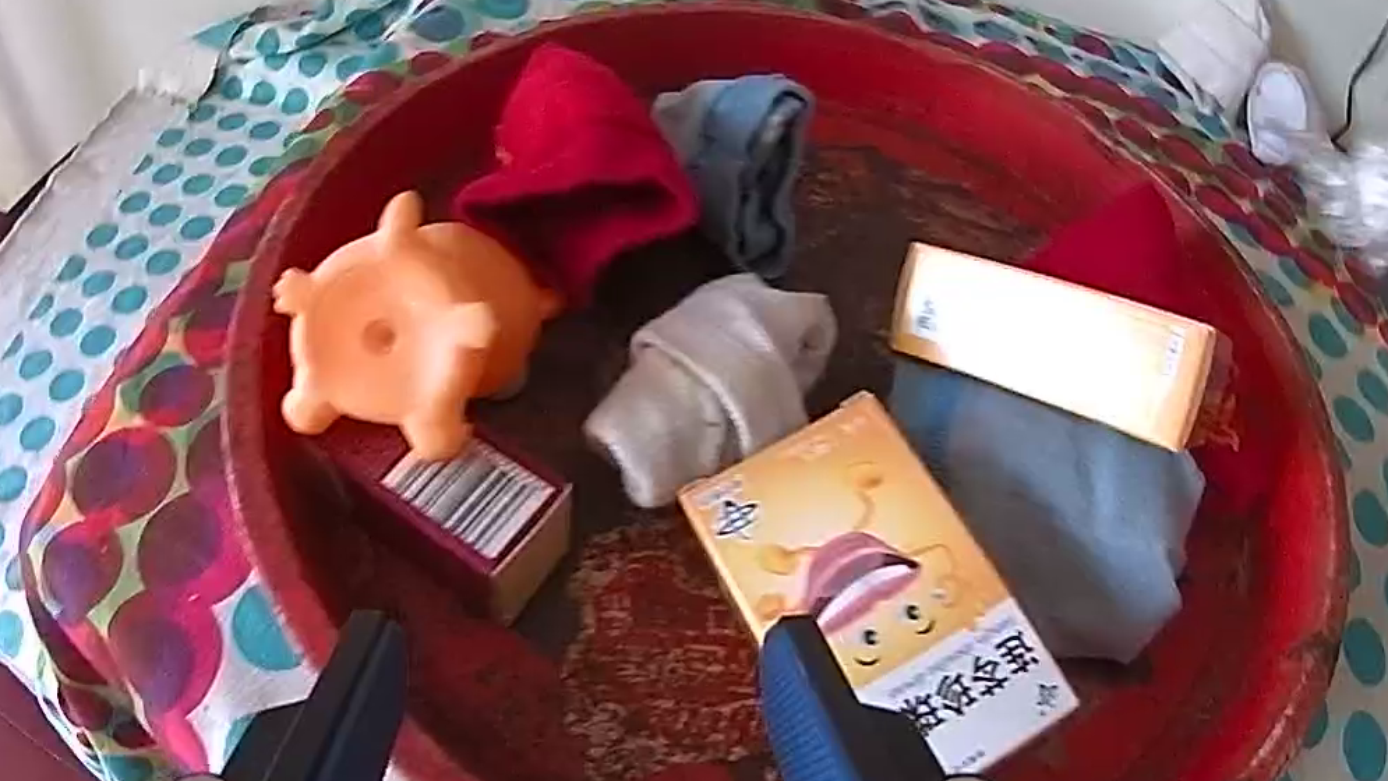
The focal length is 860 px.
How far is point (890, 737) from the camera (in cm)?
8.6
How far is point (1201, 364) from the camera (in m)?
0.159
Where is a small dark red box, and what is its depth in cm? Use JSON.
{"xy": [474, 518], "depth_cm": 18.5}
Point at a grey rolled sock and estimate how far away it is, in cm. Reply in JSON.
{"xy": [719, 380], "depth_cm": 19.7}
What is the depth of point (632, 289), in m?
0.272
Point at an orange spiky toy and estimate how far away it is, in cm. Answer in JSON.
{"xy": [399, 329], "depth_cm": 18.4}
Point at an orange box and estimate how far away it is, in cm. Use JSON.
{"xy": [1055, 336], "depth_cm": 18.7}
